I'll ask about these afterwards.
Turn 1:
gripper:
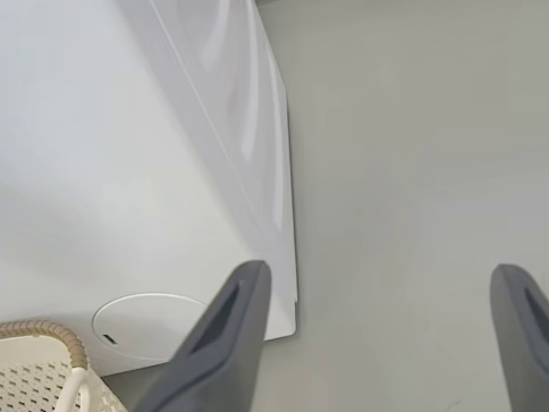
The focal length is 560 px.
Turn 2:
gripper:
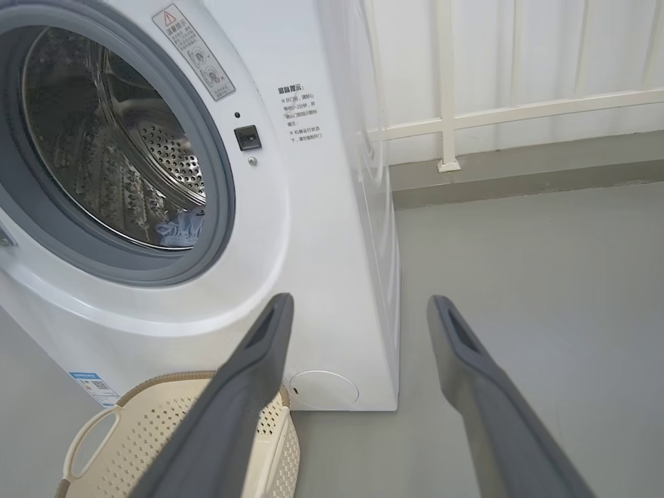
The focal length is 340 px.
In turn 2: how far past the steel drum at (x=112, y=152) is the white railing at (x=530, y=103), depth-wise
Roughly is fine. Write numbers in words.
thirty-eight centimetres
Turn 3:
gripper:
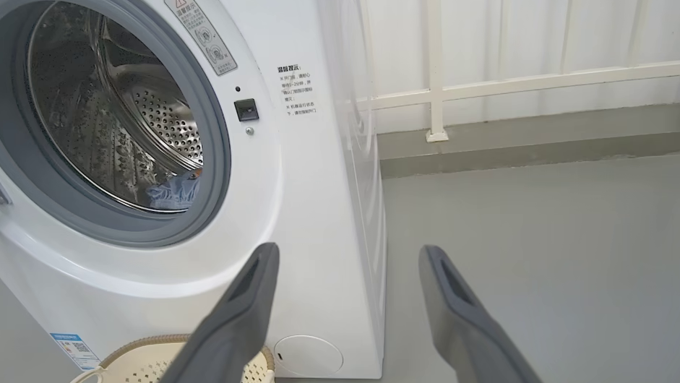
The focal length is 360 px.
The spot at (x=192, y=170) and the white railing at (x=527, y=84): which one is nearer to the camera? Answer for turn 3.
the spot at (x=192, y=170)
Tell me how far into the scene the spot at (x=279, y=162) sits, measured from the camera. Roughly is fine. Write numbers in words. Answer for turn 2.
thirty-four centimetres
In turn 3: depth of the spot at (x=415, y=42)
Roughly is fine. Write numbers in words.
one hundred six centimetres
